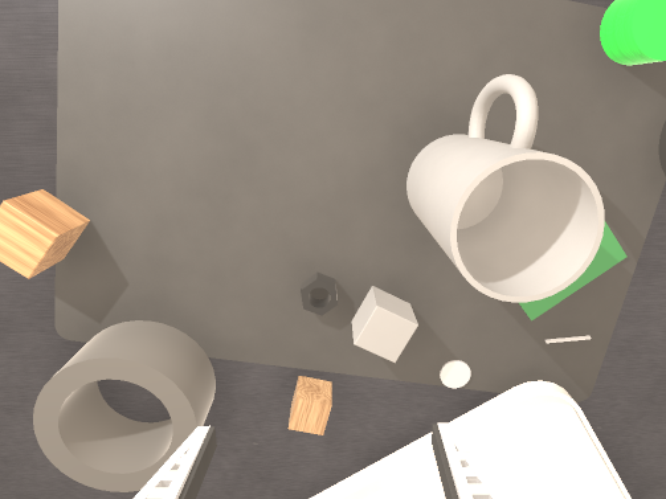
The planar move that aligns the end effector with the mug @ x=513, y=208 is 4.7 in to the right and 2.0 in up.
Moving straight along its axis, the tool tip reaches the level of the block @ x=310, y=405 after 5.7 in.
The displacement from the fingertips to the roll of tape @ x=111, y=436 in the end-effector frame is 6.8 in to the left, 5.1 in down and 5.8 in forward.
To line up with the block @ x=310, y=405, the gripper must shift left.
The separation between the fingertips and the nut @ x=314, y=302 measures 6.5 in.
